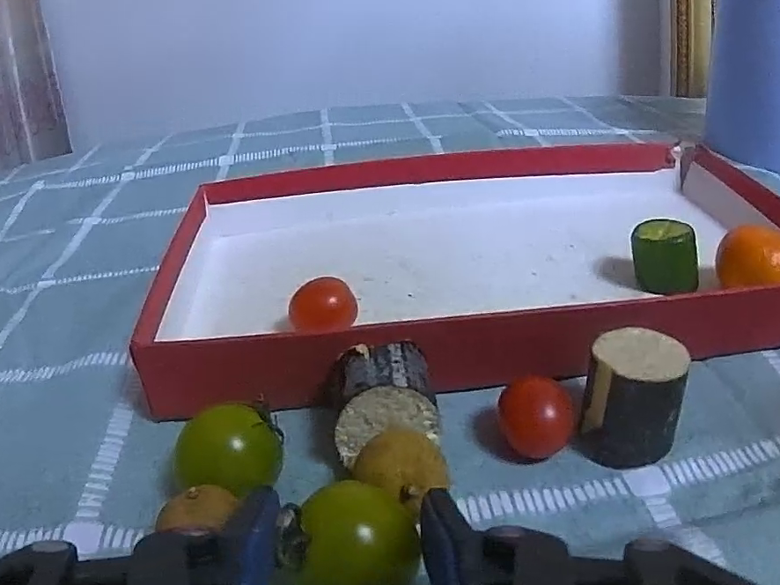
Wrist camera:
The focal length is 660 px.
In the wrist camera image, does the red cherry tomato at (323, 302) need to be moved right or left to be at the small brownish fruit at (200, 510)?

Left

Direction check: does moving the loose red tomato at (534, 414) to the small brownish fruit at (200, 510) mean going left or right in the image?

Left

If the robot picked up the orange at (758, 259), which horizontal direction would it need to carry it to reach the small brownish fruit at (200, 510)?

Left

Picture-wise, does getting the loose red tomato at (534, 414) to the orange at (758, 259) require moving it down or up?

Up

